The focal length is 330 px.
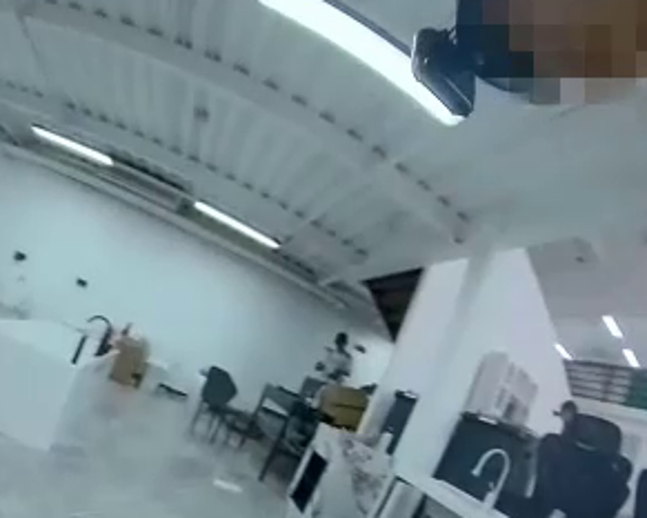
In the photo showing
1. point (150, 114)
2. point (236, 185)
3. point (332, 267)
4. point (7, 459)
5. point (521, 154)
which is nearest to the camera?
point (7, 459)

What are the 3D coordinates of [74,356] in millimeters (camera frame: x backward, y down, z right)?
(-1453, 470, -1351)

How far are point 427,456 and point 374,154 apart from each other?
221.8 centimetres

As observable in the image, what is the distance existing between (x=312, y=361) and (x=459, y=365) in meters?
2.84

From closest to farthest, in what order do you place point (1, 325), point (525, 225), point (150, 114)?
point (1, 325)
point (525, 225)
point (150, 114)

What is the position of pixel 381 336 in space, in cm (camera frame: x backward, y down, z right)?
(-539.1, 121.8, 95.5)

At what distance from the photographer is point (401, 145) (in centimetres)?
256.1

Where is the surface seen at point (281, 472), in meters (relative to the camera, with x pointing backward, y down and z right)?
(-2.872, 2.109, -0.356)

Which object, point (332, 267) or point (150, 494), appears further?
point (332, 267)

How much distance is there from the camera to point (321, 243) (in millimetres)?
4207

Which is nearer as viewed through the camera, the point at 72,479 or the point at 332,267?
the point at 72,479

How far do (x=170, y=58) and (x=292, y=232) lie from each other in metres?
2.34

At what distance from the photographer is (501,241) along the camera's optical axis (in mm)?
2565

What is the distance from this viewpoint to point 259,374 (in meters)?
4.37

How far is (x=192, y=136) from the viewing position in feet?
10.92

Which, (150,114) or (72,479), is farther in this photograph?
(150,114)

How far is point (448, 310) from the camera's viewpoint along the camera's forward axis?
3.25 meters

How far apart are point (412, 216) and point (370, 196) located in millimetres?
427

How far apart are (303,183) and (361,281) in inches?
62.88

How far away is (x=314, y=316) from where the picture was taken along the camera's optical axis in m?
4.93

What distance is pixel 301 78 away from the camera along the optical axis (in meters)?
2.31

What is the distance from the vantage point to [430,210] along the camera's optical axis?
2.84 metres

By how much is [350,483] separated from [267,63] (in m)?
2.84
